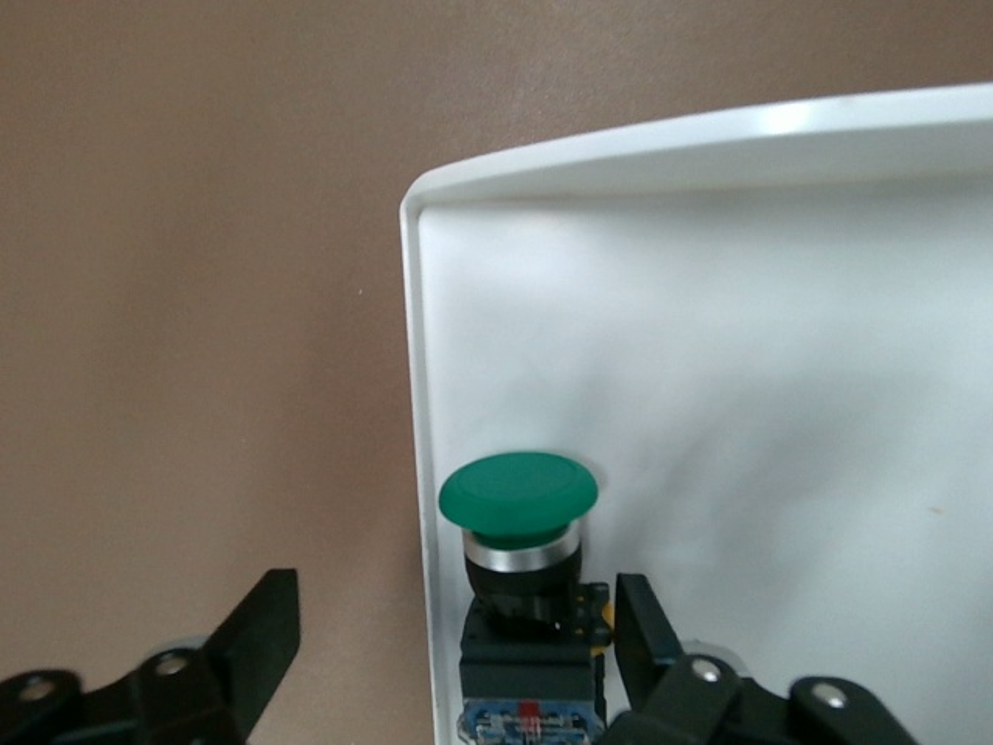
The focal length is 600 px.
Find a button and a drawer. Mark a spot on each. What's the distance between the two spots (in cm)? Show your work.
Button: pixel (515, 492), depth ~ 14.3 cm
Drawer: pixel (697, 311), depth ~ 15.2 cm
Difference in the image plane ~ 6.4 cm
Depth difference = 15.2 - 14.3 = 0.9 cm
Total distance = sqrt(difference in the image plane**2 + depth difference**2) = sqrt(6.4**2 + 0.9**2) = 6.5 cm
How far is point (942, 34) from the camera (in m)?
0.197
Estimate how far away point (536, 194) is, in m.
0.148
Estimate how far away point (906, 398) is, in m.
0.145
